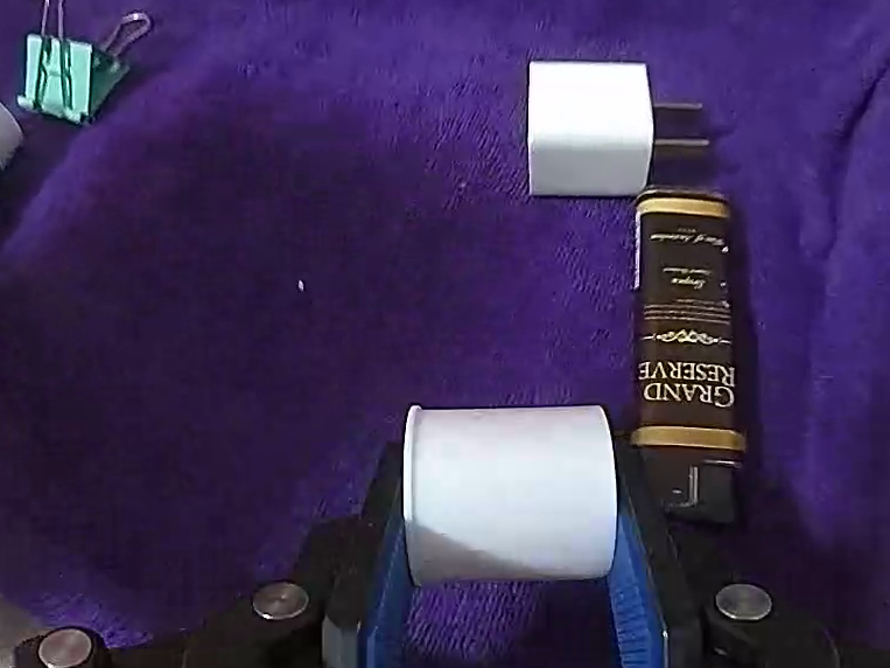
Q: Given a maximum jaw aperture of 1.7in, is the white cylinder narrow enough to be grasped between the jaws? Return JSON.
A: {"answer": true}
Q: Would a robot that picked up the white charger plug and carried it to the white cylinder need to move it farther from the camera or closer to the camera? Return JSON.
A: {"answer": "closer"}
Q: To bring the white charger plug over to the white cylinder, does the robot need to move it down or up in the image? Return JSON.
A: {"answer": "down"}
